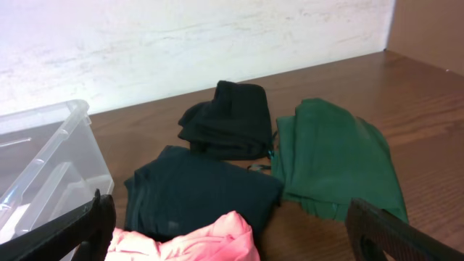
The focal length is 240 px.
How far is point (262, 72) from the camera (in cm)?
63.0
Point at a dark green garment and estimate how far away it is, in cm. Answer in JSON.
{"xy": [332, 167], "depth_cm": 26.2}
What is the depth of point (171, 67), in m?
0.584
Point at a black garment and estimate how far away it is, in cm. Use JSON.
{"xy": [226, 122], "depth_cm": 35.7}
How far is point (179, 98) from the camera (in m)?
0.597
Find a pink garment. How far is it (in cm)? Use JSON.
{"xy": [221, 241], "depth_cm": 20.7}
